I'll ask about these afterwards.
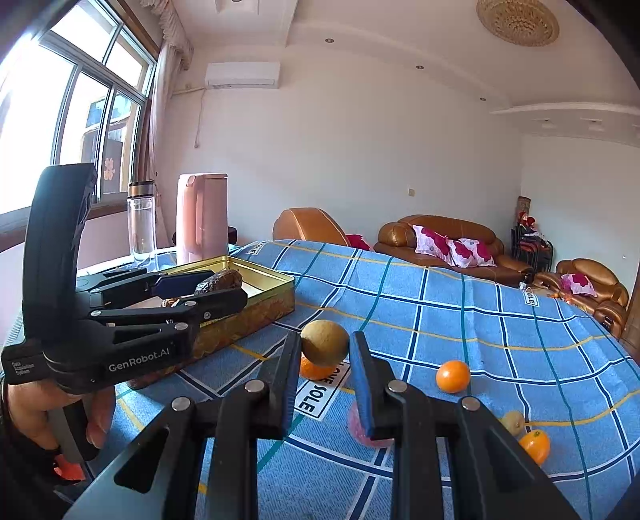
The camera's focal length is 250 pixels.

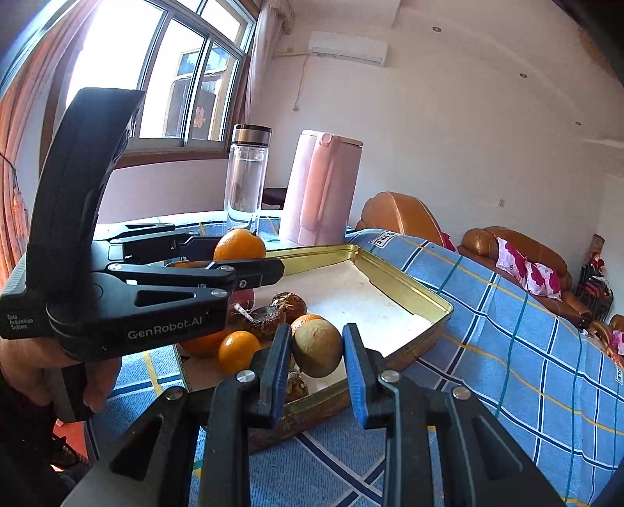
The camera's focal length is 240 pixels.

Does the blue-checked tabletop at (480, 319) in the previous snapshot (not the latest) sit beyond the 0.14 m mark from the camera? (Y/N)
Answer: Y
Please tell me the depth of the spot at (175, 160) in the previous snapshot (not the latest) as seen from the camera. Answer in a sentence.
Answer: The spot at (175, 160) in the previous snapshot (not the latest) appears at a camera distance of 2.06 m.
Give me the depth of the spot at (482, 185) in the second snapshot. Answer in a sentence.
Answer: Measured from the camera, the spot at (482, 185) in the second snapshot is 2.08 m away.
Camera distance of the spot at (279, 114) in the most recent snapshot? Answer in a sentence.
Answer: The camera's distance to the spot at (279, 114) in the most recent snapshot comes out to 2.12 m.
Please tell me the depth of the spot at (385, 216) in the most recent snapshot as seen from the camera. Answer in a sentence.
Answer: The camera is separated from the spot at (385, 216) in the most recent snapshot by 1.44 m.
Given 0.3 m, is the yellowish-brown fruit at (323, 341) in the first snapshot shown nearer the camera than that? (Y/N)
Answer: Y
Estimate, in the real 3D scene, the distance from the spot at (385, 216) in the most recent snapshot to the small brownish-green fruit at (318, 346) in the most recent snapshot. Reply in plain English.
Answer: Straight-line distance, the spot at (385, 216) in the most recent snapshot to the small brownish-green fruit at (318, 346) in the most recent snapshot: 1.45 m.
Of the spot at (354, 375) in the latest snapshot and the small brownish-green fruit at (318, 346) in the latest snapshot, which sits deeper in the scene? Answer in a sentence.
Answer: Of the spot at (354, 375) in the latest snapshot and the small brownish-green fruit at (318, 346) in the latest snapshot, the one with the larger depth is the small brownish-green fruit at (318, 346) in the latest snapshot.
